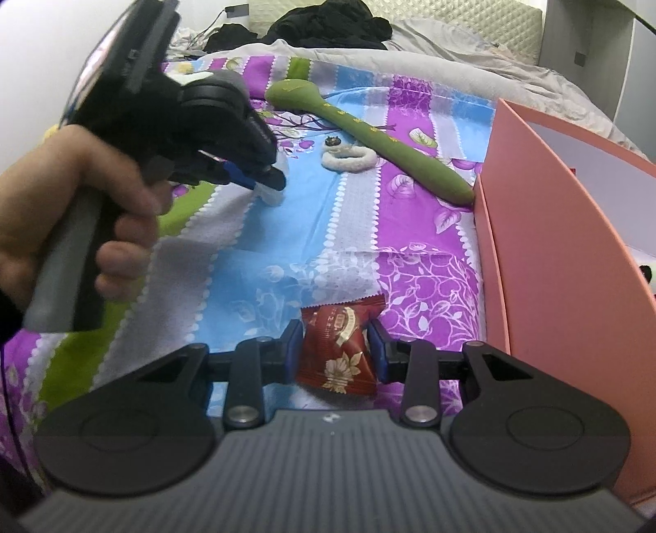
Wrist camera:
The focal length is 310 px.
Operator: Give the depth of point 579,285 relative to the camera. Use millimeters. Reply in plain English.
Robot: Point 579,285 is at a depth of 84mm.
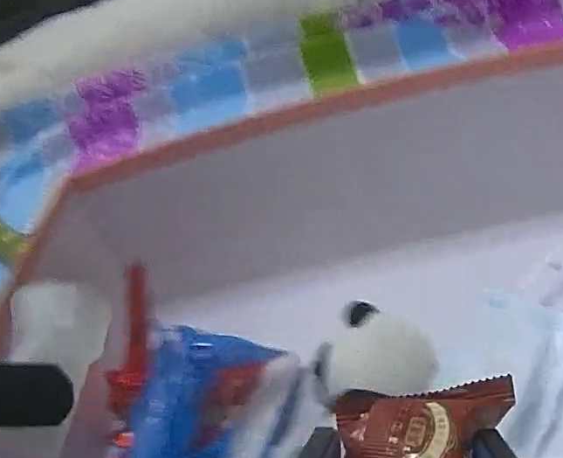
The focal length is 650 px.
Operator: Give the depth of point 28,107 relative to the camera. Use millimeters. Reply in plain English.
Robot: Point 28,107 is at a depth of 726mm.
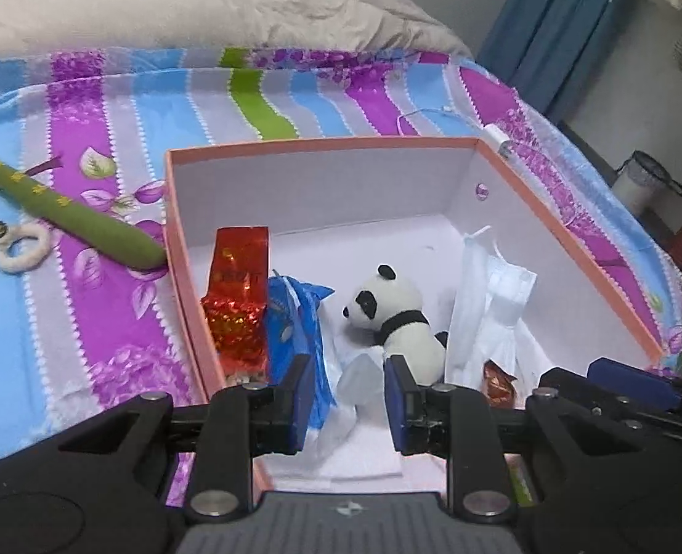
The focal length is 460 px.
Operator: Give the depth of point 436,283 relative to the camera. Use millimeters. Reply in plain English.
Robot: Point 436,283 is at a depth of 485mm.
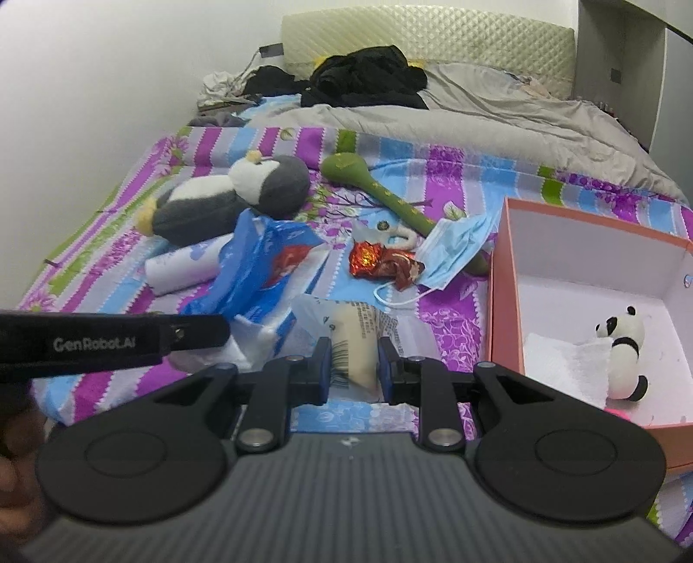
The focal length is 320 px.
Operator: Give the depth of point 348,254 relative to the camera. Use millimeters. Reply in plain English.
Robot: Point 348,254 is at a depth of 481mm.
